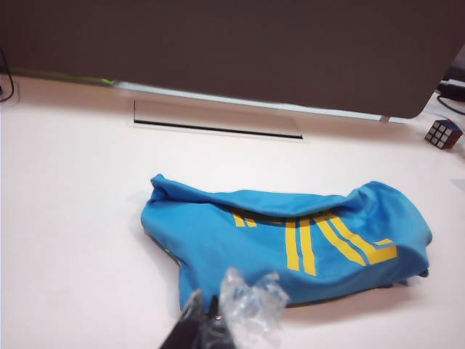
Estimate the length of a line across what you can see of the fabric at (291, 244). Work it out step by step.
True span ≈ 35.8 cm
Opposite edges: (156, 240), (425, 249)
Span in pixels = √((425 - 156)² + (249 - 240)²) = 269 px
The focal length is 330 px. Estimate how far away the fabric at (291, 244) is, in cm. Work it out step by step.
Distance = focal length · true span / span in pixels = 330 · 35.8 / 269 = 43.9 cm
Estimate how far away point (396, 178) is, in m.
0.71
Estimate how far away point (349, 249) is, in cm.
43.2
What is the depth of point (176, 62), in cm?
70.4
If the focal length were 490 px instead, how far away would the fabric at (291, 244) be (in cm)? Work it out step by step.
Distance = focal length · true span / span in pixels = 490 · 35.8 / 269 = 65.2 cm
